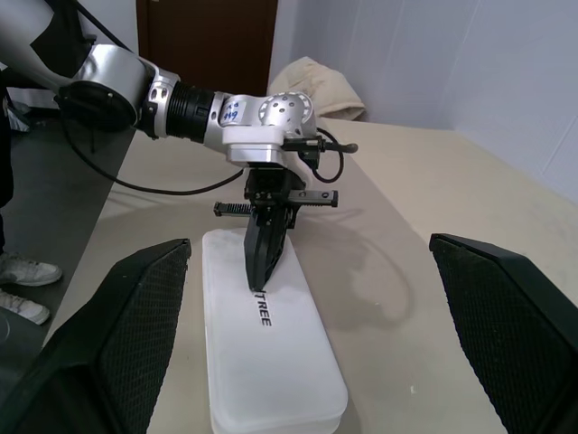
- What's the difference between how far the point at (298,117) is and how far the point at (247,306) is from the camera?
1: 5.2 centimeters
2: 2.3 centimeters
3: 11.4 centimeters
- 1
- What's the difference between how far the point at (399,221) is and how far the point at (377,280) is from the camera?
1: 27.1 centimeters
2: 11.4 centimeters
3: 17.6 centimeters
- 2
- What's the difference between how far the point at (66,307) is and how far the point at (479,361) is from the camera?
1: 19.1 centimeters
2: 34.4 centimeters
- 1
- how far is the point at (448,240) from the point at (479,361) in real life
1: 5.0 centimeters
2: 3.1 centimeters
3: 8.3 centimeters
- 2
